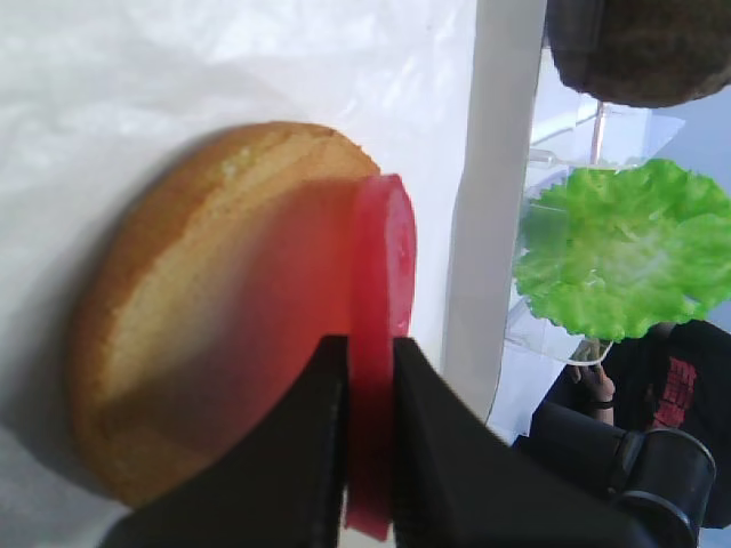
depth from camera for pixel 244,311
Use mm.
The camera is 119mm from pixel 244,311.
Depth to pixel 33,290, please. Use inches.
I'd estimate 3.9in.
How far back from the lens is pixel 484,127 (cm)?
The camera is 21.8cm from pixel 484,127.
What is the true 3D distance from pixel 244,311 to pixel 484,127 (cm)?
That's roughly 13.7cm.
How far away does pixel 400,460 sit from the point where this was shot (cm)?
Close to 9.3cm.
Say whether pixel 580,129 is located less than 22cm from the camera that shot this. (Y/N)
N
